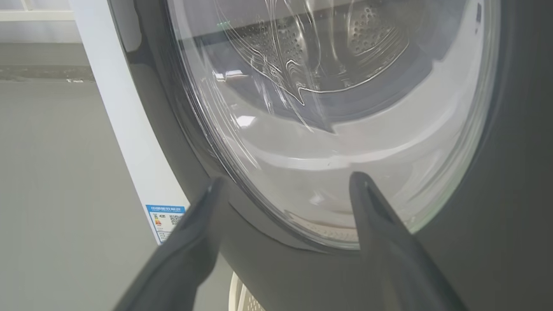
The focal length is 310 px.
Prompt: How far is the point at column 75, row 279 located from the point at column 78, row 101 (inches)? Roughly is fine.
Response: 31

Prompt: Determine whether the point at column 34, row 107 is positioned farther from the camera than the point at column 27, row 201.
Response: Yes

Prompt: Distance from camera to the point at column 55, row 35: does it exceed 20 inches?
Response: Yes

